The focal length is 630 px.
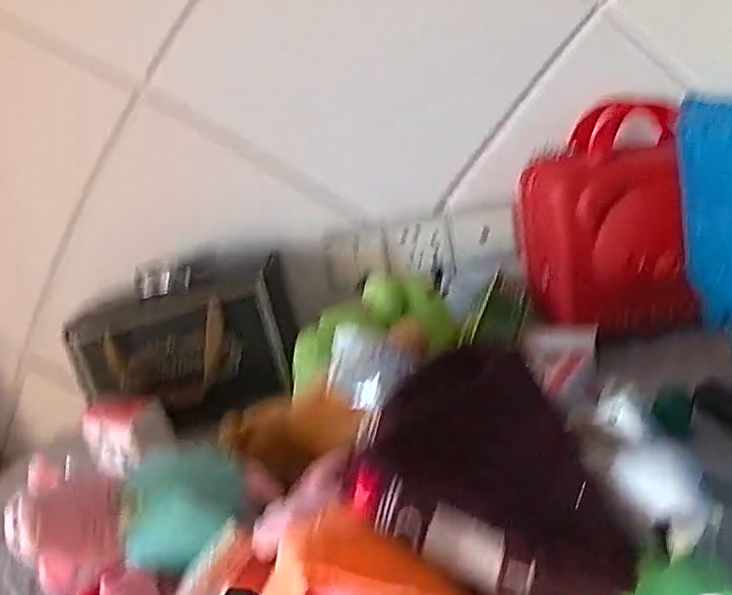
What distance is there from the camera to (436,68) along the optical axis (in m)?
0.756

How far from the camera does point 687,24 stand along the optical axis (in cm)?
72.9

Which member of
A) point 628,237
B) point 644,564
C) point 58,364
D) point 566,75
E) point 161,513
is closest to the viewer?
point 644,564

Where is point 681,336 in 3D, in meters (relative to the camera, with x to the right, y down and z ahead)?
(0.391, 0.037, 0.714)

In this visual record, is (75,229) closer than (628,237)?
No

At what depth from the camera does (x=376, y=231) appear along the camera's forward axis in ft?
2.661

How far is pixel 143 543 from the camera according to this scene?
0.378 m

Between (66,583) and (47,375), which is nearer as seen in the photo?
(66,583)

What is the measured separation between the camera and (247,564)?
1.128 ft

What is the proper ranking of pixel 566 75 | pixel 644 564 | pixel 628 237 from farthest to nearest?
pixel 566 75, pixel 628 237, pixel 644 564

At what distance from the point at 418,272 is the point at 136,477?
19.77 inches

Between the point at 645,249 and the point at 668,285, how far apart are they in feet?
0.180

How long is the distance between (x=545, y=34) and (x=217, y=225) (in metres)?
0.486

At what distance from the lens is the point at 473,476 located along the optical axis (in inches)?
13.00

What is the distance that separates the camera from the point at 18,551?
0.338 metres

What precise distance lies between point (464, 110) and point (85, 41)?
50.7cm

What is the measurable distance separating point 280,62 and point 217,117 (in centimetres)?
10.3

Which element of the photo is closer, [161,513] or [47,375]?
[161,513]

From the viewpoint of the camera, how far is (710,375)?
0.607 m

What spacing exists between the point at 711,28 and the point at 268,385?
764 millimetres

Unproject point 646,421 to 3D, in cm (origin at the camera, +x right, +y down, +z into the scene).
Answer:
(18.6, 7.8, 38.2)

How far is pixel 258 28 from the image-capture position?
0.737m

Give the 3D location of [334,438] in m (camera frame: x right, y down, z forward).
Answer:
(-0.023, 0.101, 0.445)
